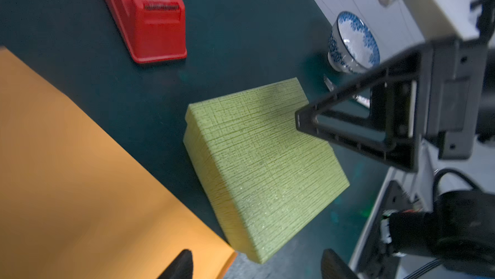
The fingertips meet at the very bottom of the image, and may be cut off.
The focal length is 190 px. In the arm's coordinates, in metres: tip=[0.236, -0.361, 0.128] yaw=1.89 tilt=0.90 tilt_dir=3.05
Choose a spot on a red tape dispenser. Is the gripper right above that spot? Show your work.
Red tape dispenser: at (149, 17)
Where the gripper would land: (203, 244)
Offset right in the image ≈ -0.078 m
Offset up in the image ≈ 0.187 m
Image right, in the arm's axes = (cos(yaw), sin(yaw)) = (cos(1.89), sin(1.89)) = (-0.314, 0.949)
Image up, in the arm's axes = (-sin(yaw), cos(yaw)) = (-0.949, -0.314)
Move = offset right × image right + offset up × image up = -0.078 × (-0.314, 0.949) + 0.187 × (-0.949, -0.314) = (-0.153, -0.133) m
Goal = tip + move = (0.236, -0.361) + (-0.153, -0.133) = (0.083, -0.494) m
Distance to move = √((-0.153)² + (-0.133)²) = 0.203 m
Lined up (within 0.02 m)? 0.203 ≥ 0.02, so no
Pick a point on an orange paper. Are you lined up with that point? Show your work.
Orange paper: at (92, 227)
Where the gripper would land: (203, 244)
Offset right in the image ≈ -0.096 m
Offset up in the image ≈ 0.017 m
Image right, in the arm's axes = (cos(yaw), sin(yaw)) = (cos(1.89), sin(1.89)) = (-0.314, 0.949)
Image up, in the arm's axes = (-sin(yaw), cos(yaw)) = (-0.949, -0.314)
Move = offset right × image right + offset up × image up = -0.096 × (-0.314, 0.949) + 0.017 × (-0.949, -0.314) = (0.014, -0.096) m
Goal = tip + move = (0.236, -0.361) + (0.014, -0.096) = (0.250, -0.457) m
Distance to move = √(0.014² + (-0.096)²) = 0.097 m
Lined up (within 0.02 m)? 0.097 ≥ 0.02, so no
